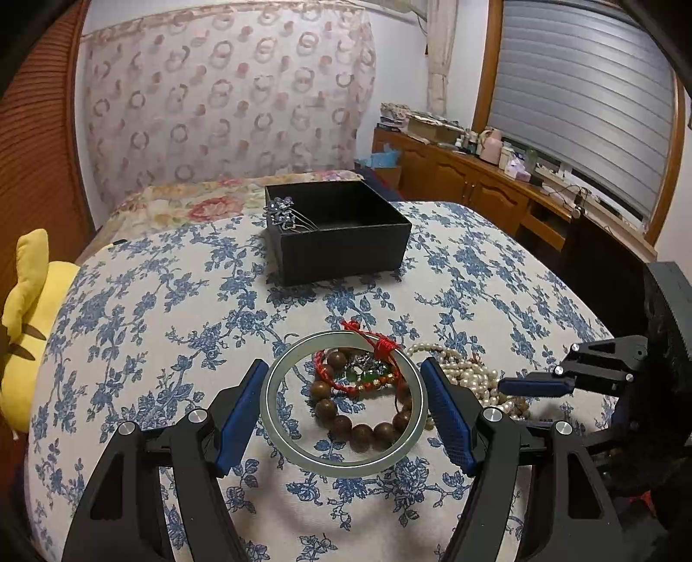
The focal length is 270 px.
> Quick one: how much further out is the floral cover located at <208, 203> than the blue floral cloth located at <130, 329> in cm? Number only.
84
> How far does the camera sit from the wooden cabinet located at <479, 183> in cm? Number only.
129
> What is the depth value of the spot at pixel <536, 112> in cm? Number only.
110
> How far is the silver hair ornament located at <283, 214> away from the blue floral cloth located at <130, 329> in cm? Number only.
18
> From the camera's viewpoint, is the spot at pixel <482, 444> closer in than the spot at pixel <165, 484>? (yes/no)
Yes
> Depth reading at the open black box located at <342, 231> in cm? Number only.
22
